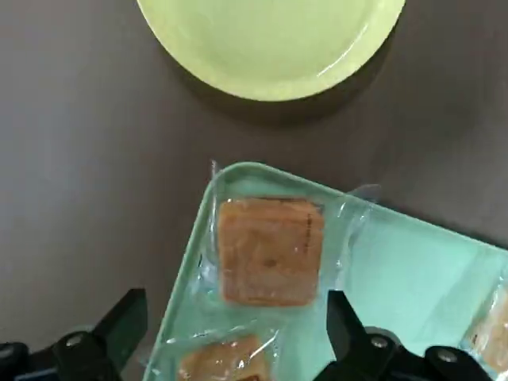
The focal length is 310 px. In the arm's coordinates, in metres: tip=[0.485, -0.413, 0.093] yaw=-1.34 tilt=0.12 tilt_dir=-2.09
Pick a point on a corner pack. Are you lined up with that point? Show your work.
Corner pack: pixel (269, 250)
Going straight down, the gripper lands at: (237, 252)
Offset right in the picture ≈ 0.022 m
Offset up in the picture ≈ 0.001 m
Picture right, in the arm's axes = (cos(yaw), sin(yaw)) = (cos(-1.34), sin(-1.34)) = (0.229, -0.973)
Picture up, in the arm's axes = (-sin(yaw), cos(yaw)) = (0.973, 0.229)
Move = offset right × picture right + offset up × picture up = 0.022 × (0.229, -0.973) + 0.001 × (0.973, 0.229) = (0.006, -0.021) m
New position = tip + move = (0.485, -0.413) + (0.006, -0.021) = (0.491, -0.434) m
Length of the move = √(0.006² + (-0.021)²) = 0.022 m
Lined up (within 0.02 m)? 0.022 ≥ 0.02, so no
